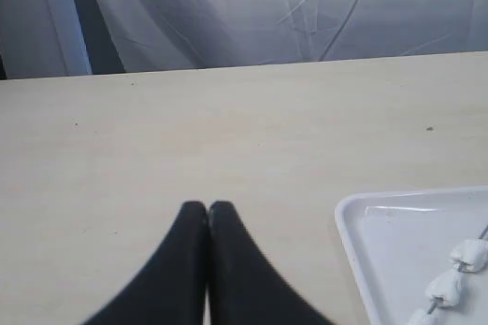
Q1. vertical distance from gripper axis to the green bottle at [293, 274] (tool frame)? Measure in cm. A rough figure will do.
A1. not in view

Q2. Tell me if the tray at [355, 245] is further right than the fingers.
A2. yes

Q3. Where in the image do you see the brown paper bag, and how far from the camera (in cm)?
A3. not in this picture

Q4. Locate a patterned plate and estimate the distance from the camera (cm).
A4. patterned plate not found

